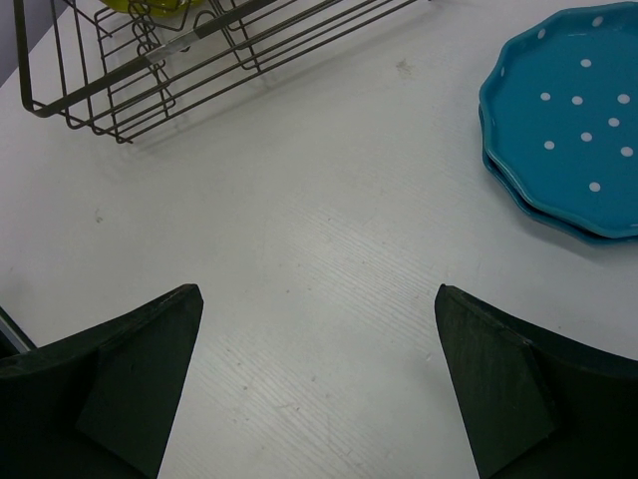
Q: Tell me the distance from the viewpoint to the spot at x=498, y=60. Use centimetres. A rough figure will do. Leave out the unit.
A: 31
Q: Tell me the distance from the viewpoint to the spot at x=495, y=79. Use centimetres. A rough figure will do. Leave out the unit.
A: 31
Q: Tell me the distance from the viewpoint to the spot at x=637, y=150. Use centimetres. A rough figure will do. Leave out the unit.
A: 29
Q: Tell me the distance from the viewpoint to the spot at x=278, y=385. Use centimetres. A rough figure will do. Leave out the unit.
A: 32
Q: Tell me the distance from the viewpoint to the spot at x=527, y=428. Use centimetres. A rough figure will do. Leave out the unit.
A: 8
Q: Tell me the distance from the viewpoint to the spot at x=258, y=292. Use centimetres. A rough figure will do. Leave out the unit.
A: 35
